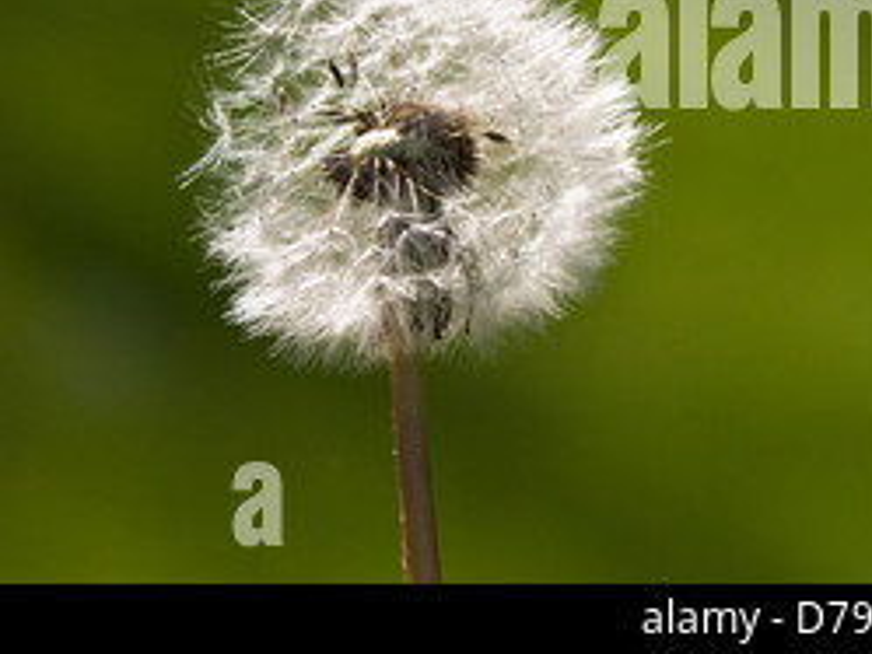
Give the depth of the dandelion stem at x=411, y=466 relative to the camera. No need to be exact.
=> 0.32 m
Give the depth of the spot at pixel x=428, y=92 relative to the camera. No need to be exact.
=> 0.34 m
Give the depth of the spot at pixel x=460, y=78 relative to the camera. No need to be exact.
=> 0.34 m
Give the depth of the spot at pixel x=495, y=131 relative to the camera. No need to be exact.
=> 0.34 m
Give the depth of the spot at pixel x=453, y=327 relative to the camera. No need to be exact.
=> 0.34 m
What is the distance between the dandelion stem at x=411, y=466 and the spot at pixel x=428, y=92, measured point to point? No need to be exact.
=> 0.04 m
